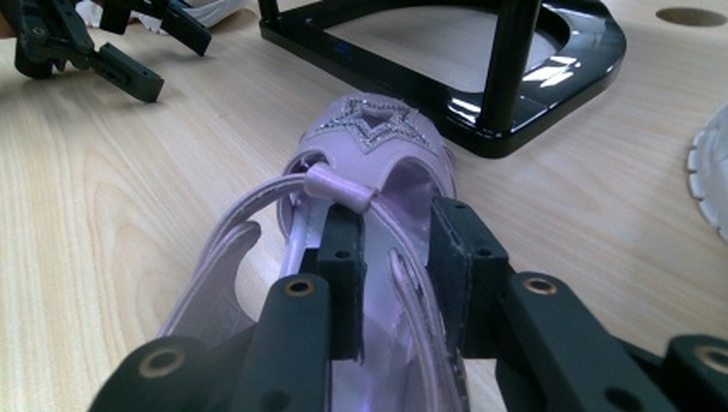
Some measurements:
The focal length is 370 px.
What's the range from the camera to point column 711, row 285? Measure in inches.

5.3 in

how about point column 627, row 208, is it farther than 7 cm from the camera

yep

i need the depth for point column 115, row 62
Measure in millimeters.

241 mm

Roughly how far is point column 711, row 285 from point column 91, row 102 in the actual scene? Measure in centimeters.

37.2 cm

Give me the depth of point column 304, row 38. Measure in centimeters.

30.2 cm

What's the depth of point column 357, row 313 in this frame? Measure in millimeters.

72 mm

